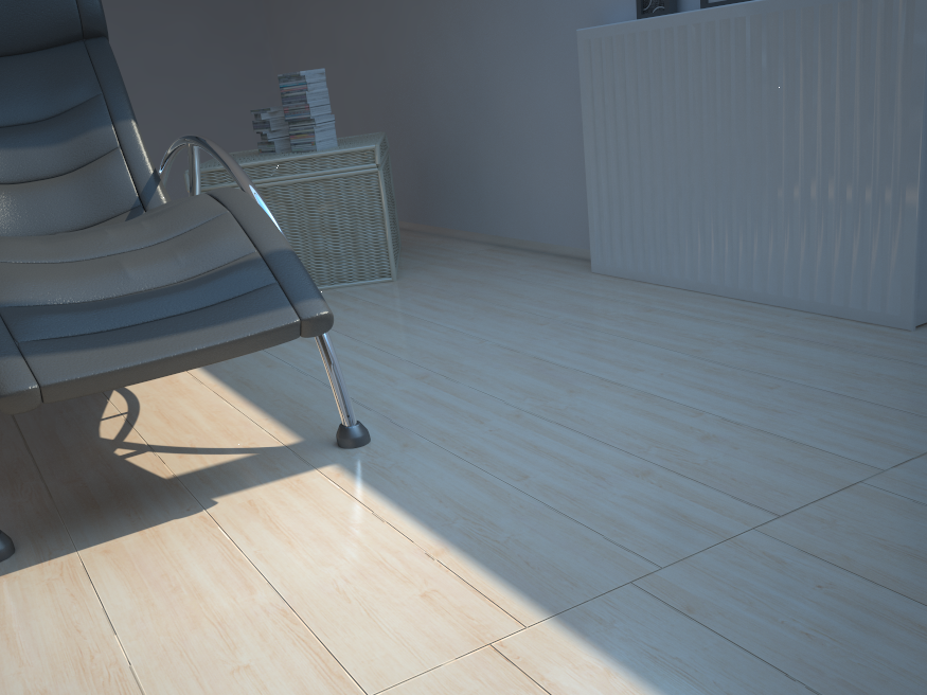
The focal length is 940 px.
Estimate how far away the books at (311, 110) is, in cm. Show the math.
Opposite edges: (301, 70), (317, 150)
Actual size ≈ 31.6 cm
Apparent size = sqrt((317 - 301)^2 + (150 - 70)^2) = 82 px
Distance = focal length * actual size / apparent size = 940 * 31.6 / 82 = 362.2 cm
